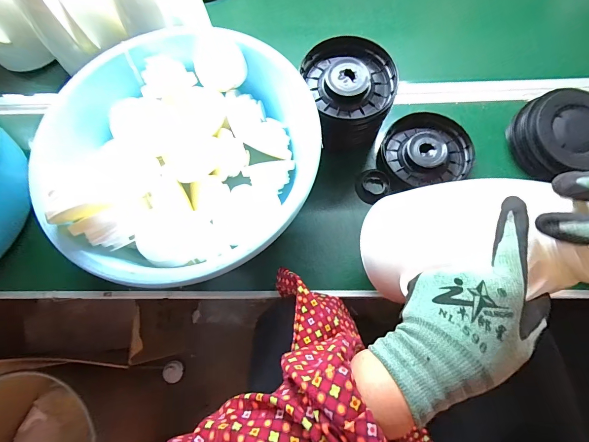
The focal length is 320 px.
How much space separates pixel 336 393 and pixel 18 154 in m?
0.598

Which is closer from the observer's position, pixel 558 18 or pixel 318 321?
pixel 318 321

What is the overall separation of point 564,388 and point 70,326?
1.126m

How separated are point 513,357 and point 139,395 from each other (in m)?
1.059

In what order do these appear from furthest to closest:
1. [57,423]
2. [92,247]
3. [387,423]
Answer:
[57,423] → [92,247] → [387,423]

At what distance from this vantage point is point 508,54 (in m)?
1.014

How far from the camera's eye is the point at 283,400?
0.242 metres

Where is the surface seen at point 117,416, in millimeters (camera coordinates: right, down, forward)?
(-501, 551, 906)

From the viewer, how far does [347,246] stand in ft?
1.632

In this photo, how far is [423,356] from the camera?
236 millimetres

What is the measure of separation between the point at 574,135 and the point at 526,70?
69.6 centimetres

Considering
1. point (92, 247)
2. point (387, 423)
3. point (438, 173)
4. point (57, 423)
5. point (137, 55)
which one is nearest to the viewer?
point (387, 423)

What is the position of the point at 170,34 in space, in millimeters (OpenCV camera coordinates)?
(-185, -278, 479)

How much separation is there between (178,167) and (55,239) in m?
0.178

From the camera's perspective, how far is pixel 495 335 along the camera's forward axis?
0.223 meters

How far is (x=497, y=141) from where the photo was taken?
0.550 metres

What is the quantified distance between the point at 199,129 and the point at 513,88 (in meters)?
0.586

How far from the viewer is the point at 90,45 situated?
52.0 cm

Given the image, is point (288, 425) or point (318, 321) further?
point (318, 321)

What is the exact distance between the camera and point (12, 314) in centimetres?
95.0

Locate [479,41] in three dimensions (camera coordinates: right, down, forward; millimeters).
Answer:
(596, -578, 1035)

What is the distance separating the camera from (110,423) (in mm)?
888
